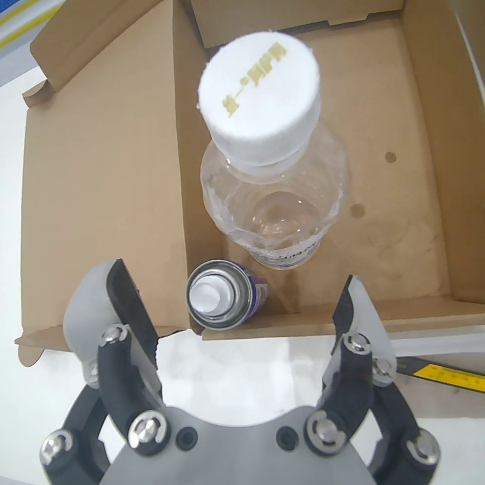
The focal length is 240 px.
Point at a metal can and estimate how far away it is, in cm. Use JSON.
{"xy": [224, 292], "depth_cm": 12.9}
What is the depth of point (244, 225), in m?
0.102
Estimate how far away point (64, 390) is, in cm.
28.4
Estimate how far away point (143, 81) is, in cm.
21.4
